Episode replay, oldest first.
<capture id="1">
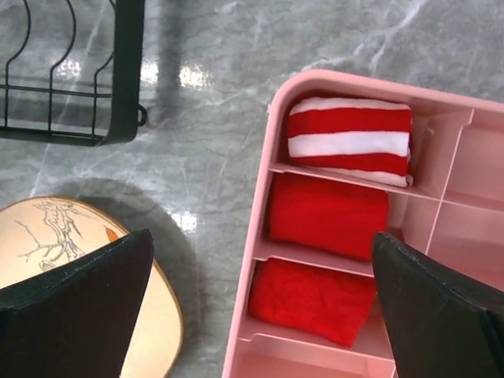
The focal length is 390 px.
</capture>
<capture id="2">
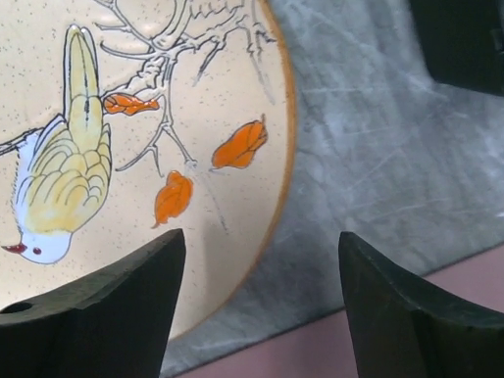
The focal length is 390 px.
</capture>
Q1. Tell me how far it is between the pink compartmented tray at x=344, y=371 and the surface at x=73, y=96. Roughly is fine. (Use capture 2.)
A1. About 17 cm, straight-line.

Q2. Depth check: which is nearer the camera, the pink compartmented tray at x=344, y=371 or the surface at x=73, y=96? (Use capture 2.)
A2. That would be the surface at x=73, y=96.

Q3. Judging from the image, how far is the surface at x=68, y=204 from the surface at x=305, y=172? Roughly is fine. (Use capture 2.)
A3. About 11 cm apart.

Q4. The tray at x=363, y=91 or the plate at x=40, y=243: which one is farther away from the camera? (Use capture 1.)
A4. The plate is further away.

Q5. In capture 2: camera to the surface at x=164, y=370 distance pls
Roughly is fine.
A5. It's about 23 cm away.

